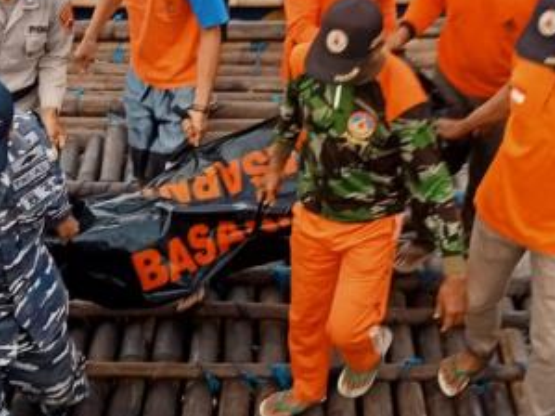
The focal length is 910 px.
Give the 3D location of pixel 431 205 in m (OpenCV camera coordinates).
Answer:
(0.52, -0.01, 3.15)

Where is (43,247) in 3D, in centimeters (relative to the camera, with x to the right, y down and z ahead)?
(-78, 13, 303)

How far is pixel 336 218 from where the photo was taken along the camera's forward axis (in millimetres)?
3229

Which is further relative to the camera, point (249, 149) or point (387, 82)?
point (249, 149)

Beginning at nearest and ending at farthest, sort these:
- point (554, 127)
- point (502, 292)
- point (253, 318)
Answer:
point (554, 127), point (502, 292), point (253, 318)

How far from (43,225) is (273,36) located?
155 inches

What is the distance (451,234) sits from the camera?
10.5 feet

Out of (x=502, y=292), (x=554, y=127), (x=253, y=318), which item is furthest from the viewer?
(x=253, y=318)

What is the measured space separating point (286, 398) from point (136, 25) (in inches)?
74.0

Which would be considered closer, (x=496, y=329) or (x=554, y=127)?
(x=554, y=127)

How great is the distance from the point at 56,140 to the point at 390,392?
178 centimetres

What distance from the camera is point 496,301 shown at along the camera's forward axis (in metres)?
3.66

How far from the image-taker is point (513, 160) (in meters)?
3.13

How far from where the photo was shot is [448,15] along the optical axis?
3993mm

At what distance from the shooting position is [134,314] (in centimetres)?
425

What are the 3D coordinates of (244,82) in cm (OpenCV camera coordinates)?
(-22, -84, 608)

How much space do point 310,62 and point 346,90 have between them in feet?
0.60

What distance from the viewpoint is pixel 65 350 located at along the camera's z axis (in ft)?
10.5

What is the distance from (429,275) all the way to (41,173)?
2198 mm

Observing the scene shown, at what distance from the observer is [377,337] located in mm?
3645

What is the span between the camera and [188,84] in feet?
14.3

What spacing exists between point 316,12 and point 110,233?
4.52ft
